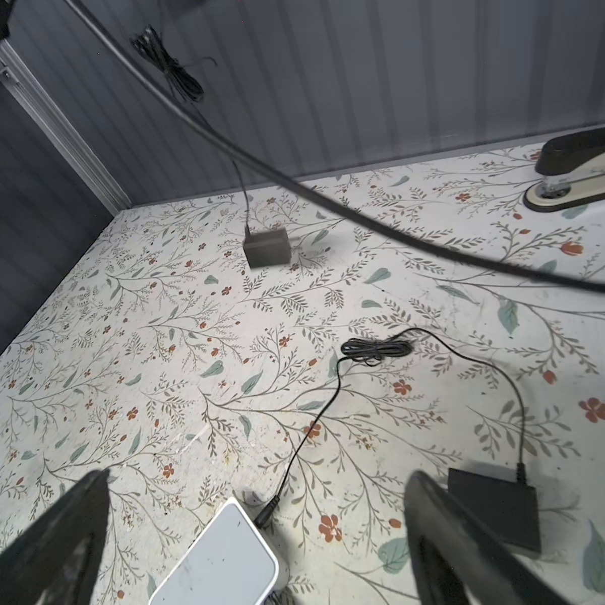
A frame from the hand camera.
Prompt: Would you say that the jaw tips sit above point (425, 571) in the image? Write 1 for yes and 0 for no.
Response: 1.

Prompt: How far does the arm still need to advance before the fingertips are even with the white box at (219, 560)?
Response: 0.090 m forward.

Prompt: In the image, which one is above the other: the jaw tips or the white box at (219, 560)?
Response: The jaw tips.

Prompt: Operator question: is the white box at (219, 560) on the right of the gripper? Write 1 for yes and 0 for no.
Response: 0

